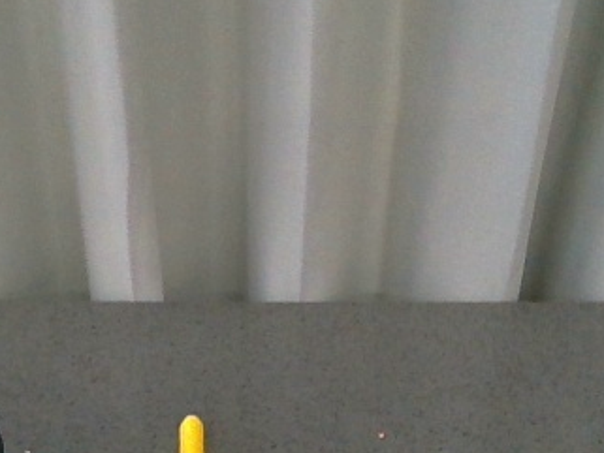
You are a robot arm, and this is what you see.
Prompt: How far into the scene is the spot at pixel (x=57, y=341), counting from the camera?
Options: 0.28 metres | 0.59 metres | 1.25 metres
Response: 0.59 metres

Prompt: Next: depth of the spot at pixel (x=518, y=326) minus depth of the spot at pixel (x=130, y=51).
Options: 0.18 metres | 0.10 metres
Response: 0.10 metres

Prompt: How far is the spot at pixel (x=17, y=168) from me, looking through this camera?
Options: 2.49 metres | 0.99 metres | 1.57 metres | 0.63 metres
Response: 0.63 metres

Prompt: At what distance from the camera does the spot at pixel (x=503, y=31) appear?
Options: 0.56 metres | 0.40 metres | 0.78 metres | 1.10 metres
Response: 0.56 metres

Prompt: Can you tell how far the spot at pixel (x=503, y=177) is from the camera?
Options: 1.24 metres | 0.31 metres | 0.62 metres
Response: 0.62 metres

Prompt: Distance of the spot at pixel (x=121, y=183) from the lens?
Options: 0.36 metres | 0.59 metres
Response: 0.59 metres

